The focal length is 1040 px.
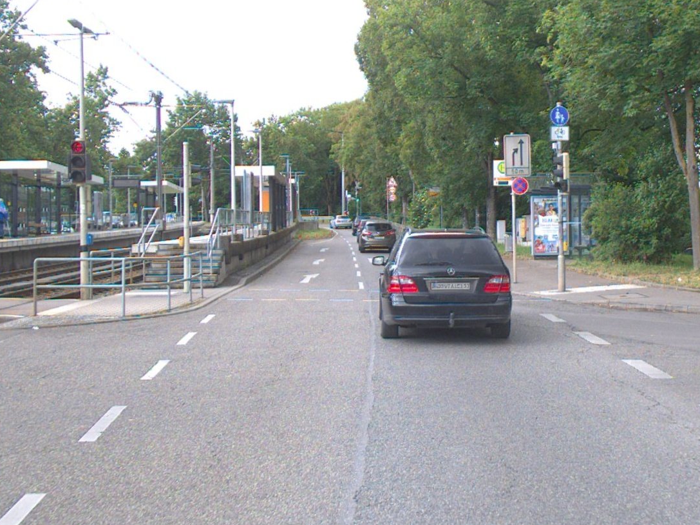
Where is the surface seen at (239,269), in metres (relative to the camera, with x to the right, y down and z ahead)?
(-3.15, 0.18, 30.24)

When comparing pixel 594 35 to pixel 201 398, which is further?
pixel 594 35

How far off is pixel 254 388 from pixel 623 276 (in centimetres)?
1708

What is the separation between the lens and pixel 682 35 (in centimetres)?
2321

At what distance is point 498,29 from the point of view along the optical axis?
125 ft

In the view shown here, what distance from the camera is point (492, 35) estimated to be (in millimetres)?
37242

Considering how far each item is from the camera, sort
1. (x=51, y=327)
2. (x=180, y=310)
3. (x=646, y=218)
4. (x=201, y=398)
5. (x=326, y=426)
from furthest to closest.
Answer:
(x=646, y=218), (x=180, y=310), (x=51, y=327), (x=201, y=398), (x=326, y=426)

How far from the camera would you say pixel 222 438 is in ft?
24.7

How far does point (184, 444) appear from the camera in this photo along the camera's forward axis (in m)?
7.31

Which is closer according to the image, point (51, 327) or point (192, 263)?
point (51, 327)

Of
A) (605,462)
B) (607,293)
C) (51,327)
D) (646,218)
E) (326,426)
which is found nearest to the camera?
(605,462)

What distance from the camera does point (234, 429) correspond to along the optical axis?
26.1ft

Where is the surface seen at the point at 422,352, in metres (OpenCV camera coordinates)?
(0.87, 1.04, 12.60)

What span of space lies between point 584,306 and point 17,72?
61.4 m

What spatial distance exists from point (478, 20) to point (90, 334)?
32260 mm

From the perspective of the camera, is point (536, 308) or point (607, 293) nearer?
point (536, 308)

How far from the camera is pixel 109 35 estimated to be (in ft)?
83.0

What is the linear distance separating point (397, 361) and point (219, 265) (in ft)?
49.7

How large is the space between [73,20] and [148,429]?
14.3 meters

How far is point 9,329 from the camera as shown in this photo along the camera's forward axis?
15.3m

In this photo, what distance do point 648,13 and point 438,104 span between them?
16906 mm

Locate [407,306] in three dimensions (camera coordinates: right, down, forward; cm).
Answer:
(73, 52, 1313)

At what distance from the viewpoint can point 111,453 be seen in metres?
7.09
